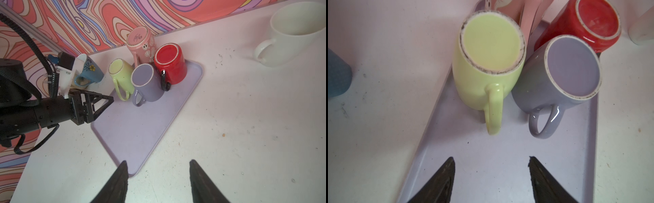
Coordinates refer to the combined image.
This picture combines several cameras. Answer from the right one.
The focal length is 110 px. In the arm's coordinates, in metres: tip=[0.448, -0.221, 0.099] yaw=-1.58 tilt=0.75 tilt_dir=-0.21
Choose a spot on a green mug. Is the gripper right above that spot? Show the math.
Green mug: at (487, 61)
Where the gripper would land: (481, 150)
Error right in the image ≈ -0.008 m (as if seen from straight overhead; perspective puts the point's pixel right of the landing spot)
Error up in the image ≈ 0.076 m
Image right, in the arm's axes = (cos(yaw), sin(yaw)) = (cos(-1.58), sin(-1.58)) = (-0.009, -1.000)
Image up, in the arm's axes = (-sin(yaw), cos(yaw)) = (1.000, -0.009)
Move = error right × image right + error up × image up = -0.008 × (-0.009, -1.000) + 0.076 × (1.000, -0.009) = (0.076, 0.007) m
Goal = tip + move = (0.448, -0.221) + (0.076, 0.007) = (0.524, -0.214) m
Length of the move = √(0.076² + 0.007²) = 0.076 m
Lined up (within 0.02 m)? 0.076 ≥ 0.02, so no
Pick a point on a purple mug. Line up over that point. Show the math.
Purple mug: at (557, 79)
Where the gripper would land: (481, 150)
Error right in the image ≈ 0.070 m
Error up in the image ≈ 0.076 m
Image right, in the arm's axes = (cos(yaw), sin(yaw)) = (cos(-1.58), sin(-1.58)) = (-0.009, -1.000)
Image up, in the arm's axes = (-sin(yaw), cos(yaw)) = (1.000, -0.009)
Move = error right × image right + error up × image up = 0.070 × (-0.009, -1.000) + 0.076 × (1.000, -0.009) = (0.075, -0.071) m
Goal = tip + move = (0.448, -0.221) + (0.075, -0.071) = (0.523, -0.292) m
Length of the move = √(0.075² + (-0.071)²) = 0.103 m
Lined up before moving (within 0.02 m)? 0.103 ≥ 0.02, so no
